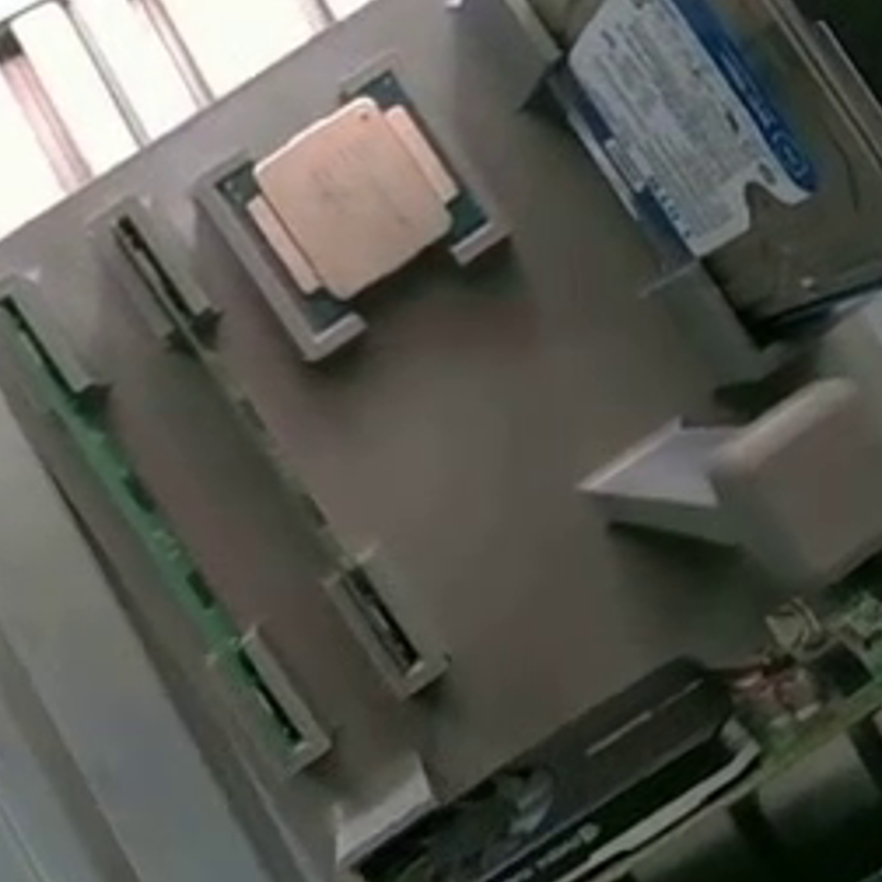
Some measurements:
Query: Starting at the square silver processor seen at (358, 201) in the picture, which horizontal direction leads toward the ram seen at (117, 491), right or left?
Result: left
Query: Putting the square silver processor seen at (358, 201) and the ram seen at (117, 491) in a lunchbox without changing their sideways order in the image, on which side does the square silver processor seen at (358, 201) end up: left or right?
Result: right
